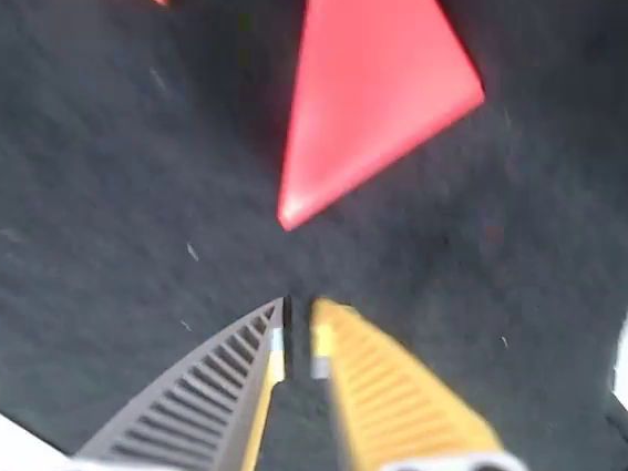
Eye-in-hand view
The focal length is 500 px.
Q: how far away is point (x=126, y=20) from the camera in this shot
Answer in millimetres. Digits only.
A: 134
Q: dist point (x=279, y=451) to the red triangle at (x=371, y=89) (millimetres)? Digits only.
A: 148
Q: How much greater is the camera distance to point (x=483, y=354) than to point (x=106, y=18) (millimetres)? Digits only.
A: 54
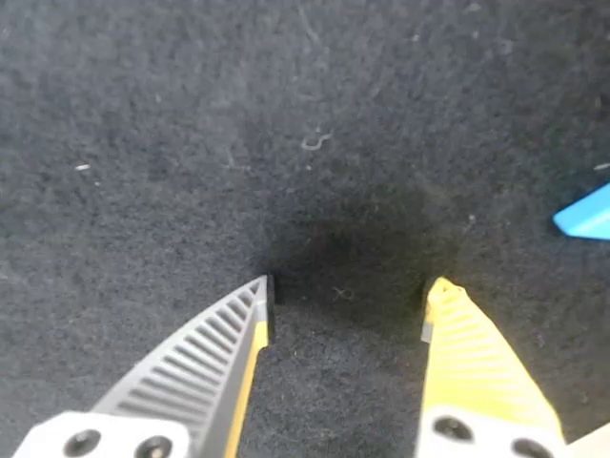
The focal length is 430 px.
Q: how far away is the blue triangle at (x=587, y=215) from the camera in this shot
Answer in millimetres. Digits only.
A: 91
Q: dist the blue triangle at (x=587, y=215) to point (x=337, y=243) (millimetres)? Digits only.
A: 53
